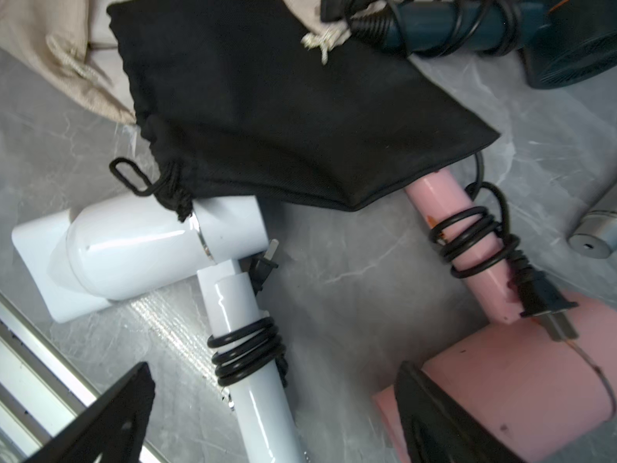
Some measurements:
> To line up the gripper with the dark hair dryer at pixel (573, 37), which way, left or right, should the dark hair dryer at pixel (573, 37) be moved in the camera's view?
left
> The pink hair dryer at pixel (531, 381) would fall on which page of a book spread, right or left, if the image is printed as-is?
right
